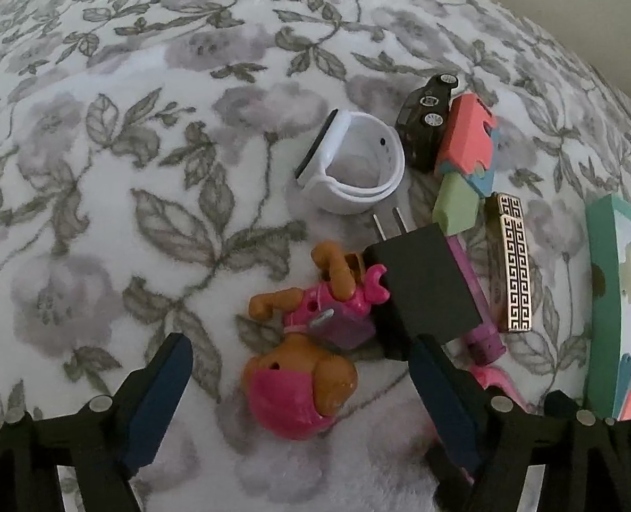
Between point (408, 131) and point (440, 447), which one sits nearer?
point (440, 447)

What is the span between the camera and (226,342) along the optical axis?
14.1 centimetres

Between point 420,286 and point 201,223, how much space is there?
4.23 inches

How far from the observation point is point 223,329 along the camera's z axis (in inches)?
5.61

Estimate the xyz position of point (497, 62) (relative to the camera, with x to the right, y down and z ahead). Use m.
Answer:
(0.175, -0.181, 0.234)

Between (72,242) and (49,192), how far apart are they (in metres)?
0.04

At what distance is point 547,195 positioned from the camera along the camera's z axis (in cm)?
19.6

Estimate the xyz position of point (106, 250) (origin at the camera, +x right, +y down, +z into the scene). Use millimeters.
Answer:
(-107, -2, 144)

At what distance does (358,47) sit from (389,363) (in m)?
0.22

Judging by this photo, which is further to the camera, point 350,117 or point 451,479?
point 350,117

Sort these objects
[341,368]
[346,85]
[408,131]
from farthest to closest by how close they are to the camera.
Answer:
[346,85], [408,131], [341,368]

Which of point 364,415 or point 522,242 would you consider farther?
point 522,242

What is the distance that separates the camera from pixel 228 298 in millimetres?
147

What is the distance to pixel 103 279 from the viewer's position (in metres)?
0.14

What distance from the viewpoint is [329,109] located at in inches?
7.34

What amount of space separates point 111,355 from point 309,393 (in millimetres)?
98

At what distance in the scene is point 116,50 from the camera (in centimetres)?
18.6

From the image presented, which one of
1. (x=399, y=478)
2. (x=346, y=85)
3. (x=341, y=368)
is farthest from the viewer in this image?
(x=346, y=85)

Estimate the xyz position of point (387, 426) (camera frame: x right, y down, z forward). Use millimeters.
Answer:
(36, 82, 140)

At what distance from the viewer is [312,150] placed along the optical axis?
0.15 meters

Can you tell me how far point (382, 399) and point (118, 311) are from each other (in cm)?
13.4

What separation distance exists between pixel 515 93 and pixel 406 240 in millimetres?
210

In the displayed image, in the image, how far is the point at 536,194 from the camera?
0.19m
